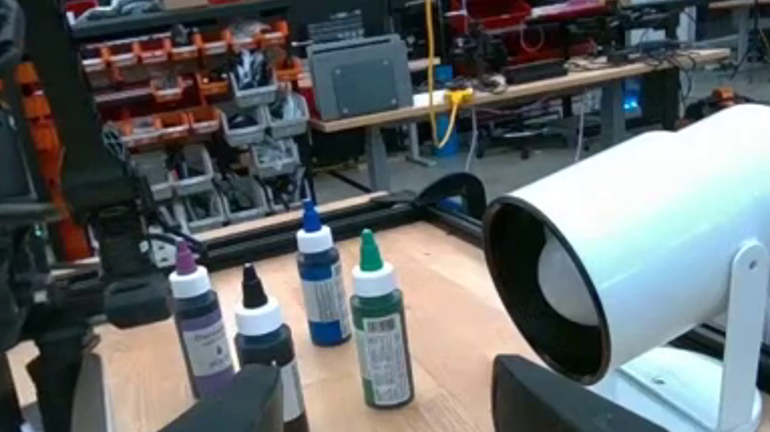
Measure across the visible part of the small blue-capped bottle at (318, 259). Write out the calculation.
Actual size ≈ 12.0 cm
Opposite edges: (308, 199), (332, 344)
Size in the image = sqrt((332 - 308)^2 + (344 - 199)^2) = 147 px
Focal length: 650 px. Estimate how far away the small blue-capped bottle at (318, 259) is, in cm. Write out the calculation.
Depth = focal length * actual size / size in the image = 650 * 12.0 / 147 = 53.1 cm
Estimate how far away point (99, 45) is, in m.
2.222
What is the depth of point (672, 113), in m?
3.304
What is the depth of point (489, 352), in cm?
48.6
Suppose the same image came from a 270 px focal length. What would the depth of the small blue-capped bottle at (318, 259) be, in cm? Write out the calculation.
Depth = focal length * actual size / size in the image = 270 * 12.0 / 147 = 22.0 cm
